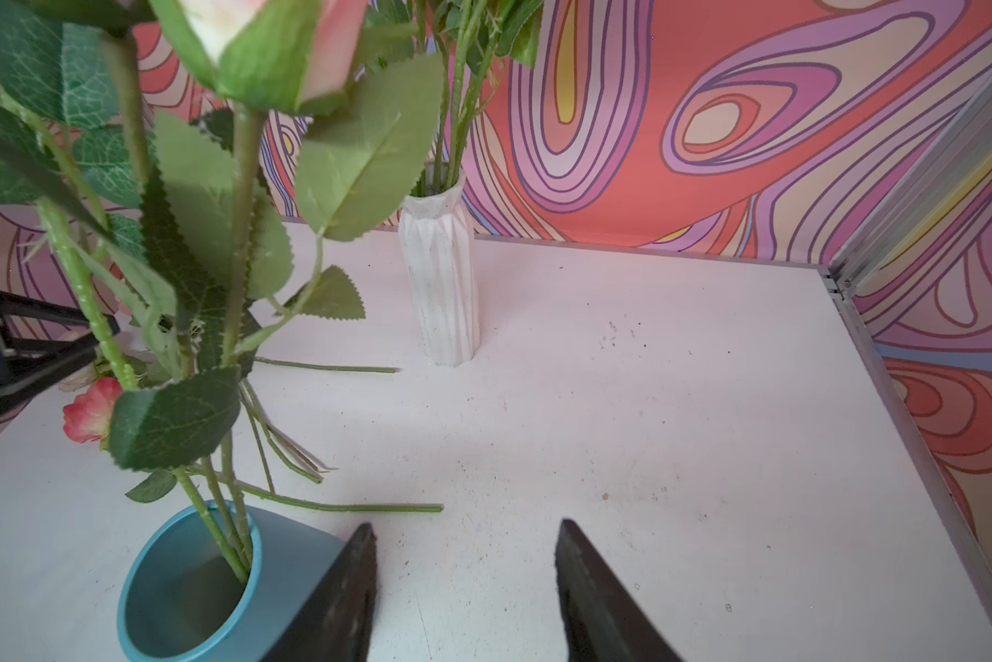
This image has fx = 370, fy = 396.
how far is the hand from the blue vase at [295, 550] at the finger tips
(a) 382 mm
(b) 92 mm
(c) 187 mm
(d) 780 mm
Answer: c
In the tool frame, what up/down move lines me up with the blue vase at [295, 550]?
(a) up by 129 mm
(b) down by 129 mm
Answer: b
